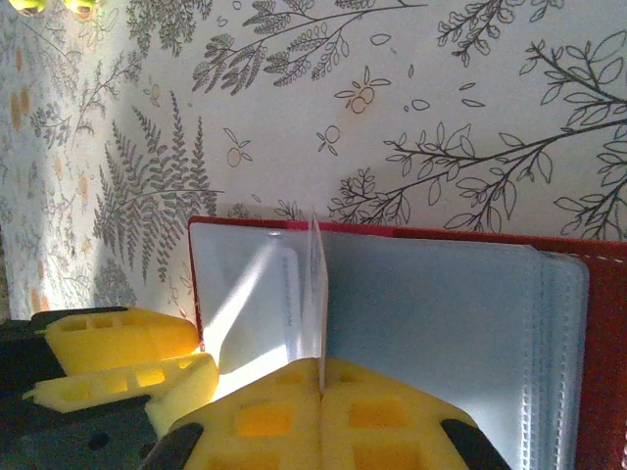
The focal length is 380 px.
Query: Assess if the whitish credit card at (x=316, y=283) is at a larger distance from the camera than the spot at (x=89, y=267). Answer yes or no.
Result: no
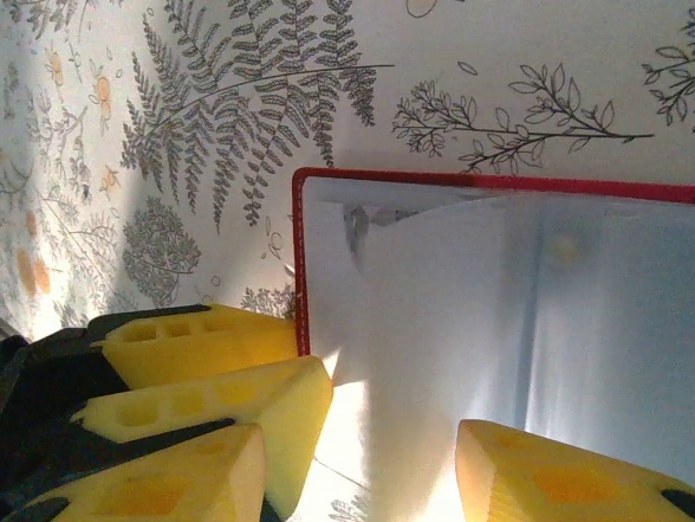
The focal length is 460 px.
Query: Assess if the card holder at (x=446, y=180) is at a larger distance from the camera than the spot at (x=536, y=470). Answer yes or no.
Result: yes
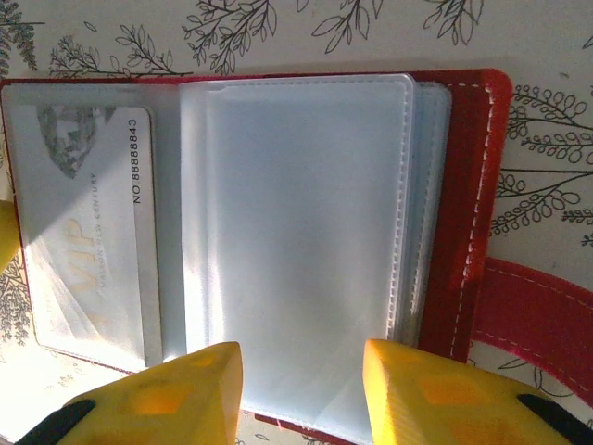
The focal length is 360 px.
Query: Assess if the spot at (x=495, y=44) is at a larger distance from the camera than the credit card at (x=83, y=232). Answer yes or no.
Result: no
